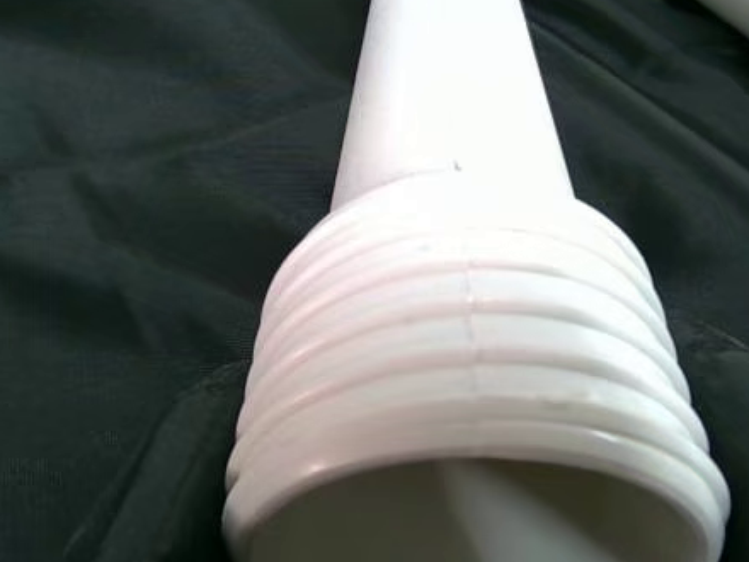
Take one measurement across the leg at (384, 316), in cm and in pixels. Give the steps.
Physical span ≈ 4.1 cm
Edge pixels: (252, 365), (621, 231)
Span in pixels = sqrt((621 - 252)^2 + (365 - 231)^2) = 393 px
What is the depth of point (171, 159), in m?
0.126
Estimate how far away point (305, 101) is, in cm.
14.2
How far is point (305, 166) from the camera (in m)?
0.129
